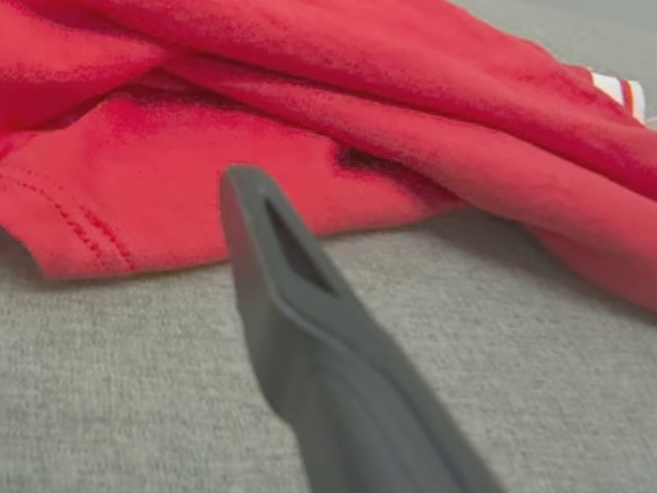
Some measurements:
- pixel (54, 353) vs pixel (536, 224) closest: pixel (54, 353)
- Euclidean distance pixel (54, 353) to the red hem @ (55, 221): 28 mm
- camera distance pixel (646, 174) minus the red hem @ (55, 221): 105 mm
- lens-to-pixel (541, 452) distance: 202 mm
